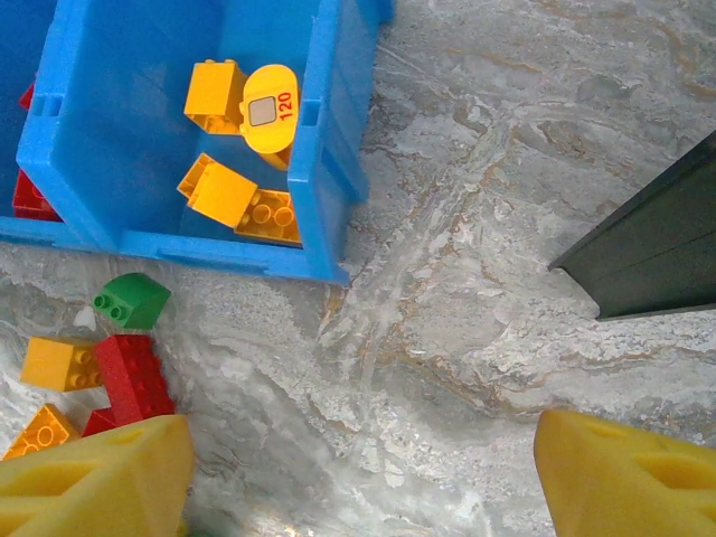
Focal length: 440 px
Q1. Which way should the green brick at column 132, row 299 slide to get closer to the centre of the photo, right or left?
A1. right

Q2. Looking at a transparency of this image from the side where it reads correctly, is the orange-yellow brick at column 48, row 430 to the right or left?
A2. left

Q3. Plotting raw top-origin pixel (x, y) centers on a standard y-up chart, which point sits nearer the chart's bottom, the green brick at column 132, row 299 or the orange-yellow brick at column 48, row 430?
A3. the green brick

